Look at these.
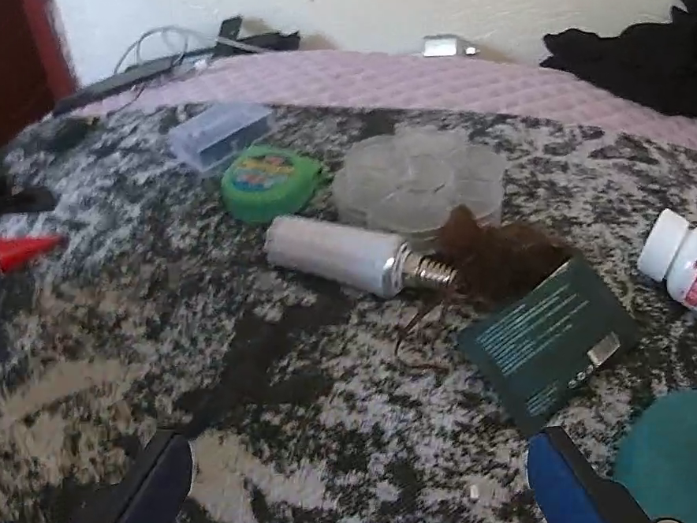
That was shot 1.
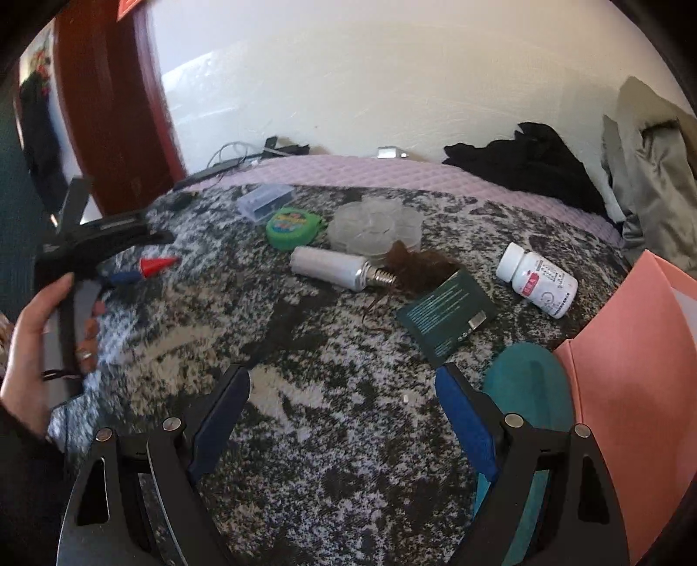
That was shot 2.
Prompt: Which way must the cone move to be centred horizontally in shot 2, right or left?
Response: Right

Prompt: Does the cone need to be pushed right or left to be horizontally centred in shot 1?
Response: Right

